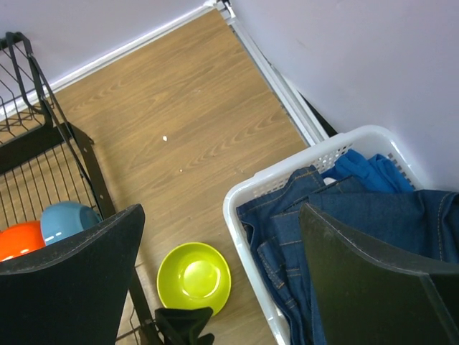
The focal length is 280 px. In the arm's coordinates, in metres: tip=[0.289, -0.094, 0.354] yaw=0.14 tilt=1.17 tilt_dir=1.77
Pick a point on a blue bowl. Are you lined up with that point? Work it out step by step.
Blue bowl: pixel (64, 219)
Spot straight below the gripper: (251, 241)
Gap right in the image ~ -0.270 m
Gap up in the image ~ 0.032 m
Image right, in the arm's axes = (cos(yaw), sin(yaw)) = (cos(0.14), sin(0.14)) = (0.990, 0.140)
Image up, in the arm's axes = (-sin(yaw), cos(yaw)) = (-0.140, 0.990)
Move = gap right * image right + gap up * image up = -0.270 * (0.990, 0.140) + 0.032 * (-0.140, 0.990) = (-0.272, -0.006) m
New position = tip + move = (0.289, -0.094) + (-0.272, -0.006) = (0.017, -0.100) m
Distance to move = sqrt((-0.272)**2 + (-0.006)**2) = 0.272 m
Lined up (within 0.02 m)? 0.272 >= 0.02, so no
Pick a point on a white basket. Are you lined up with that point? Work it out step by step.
White basket: pixel (370, 140)
Spot straight below the gripper: (251, 241)
Gap right in the image ~ 0.173 m
Gap up in the image ~ 0.136 m
Image right, in the arm's axes = (cos(yaw), sin(yaw)) = (cos(0.14), sin(0.14)) = (0.990, 0.140)
Image up, in the arm's axes = (-sin(yaw), cos(yaw)) = (-0.140, 0.990)
Move = gap right * image right + gap up * image up = 0.173 * (0.990, 0.140) + 0.136 * (-0.140, 0.990) = (0.152, 0.159) m
New position = tip + move = (0.289, -0.094) + (0.152, 0.159) = (0.441, 0.065) m
Distance to move = sqrt(0.152**2 + 0.159**2) = 0.220 m
Lined up (within 0.02 m)? 0.220 >= 0.02, so no
